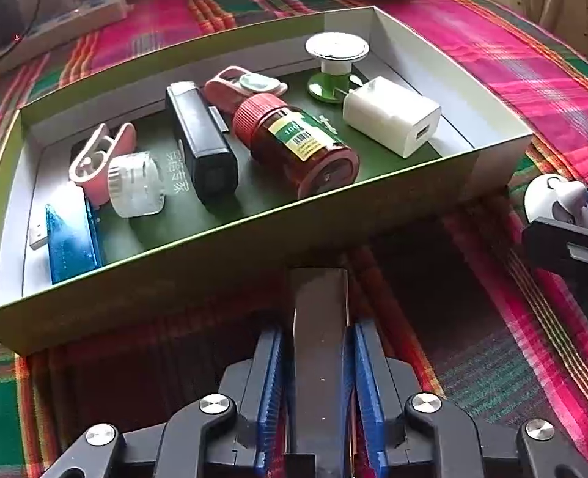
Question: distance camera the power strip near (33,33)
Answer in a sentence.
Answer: The power strip near (33,33) appears at a camera distance of 30.7 centimetres.

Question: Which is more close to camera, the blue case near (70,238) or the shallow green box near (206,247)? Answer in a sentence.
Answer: Weighing the blue case near (70,238) against the shallow green box near (206,247) for camera distance, the nearer is the shallow green box.

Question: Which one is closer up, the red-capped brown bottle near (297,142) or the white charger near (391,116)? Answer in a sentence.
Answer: Comparing the red-capped brown bottle near (297,142) with the white charger near (391,116), the nearer to the camera is the red-capped brown bottle.

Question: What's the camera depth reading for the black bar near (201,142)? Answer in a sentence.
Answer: Seen from the camera, the black bar near (201,142) lies at a depth of 15.0 centimetres.

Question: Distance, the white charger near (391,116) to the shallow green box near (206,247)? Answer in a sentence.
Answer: The straight-line distance between the white charger near (391,116) and the shallow green box near (206,247) is 10.7 centimetres.

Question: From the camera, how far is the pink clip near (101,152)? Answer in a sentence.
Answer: The z-distance from the camera to the pink clip near (101,152) is 17.2 centimetres.

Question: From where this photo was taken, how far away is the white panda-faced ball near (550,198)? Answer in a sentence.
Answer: The white panda-faced ball near (550,198) is at a depth of 12.1 centimetres.

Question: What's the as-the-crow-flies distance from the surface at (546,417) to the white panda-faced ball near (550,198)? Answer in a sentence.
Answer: Taking depth into account, the surface at (546,417) and the white panda-faced ball near (550,198) are 8.4 centimetres apart.

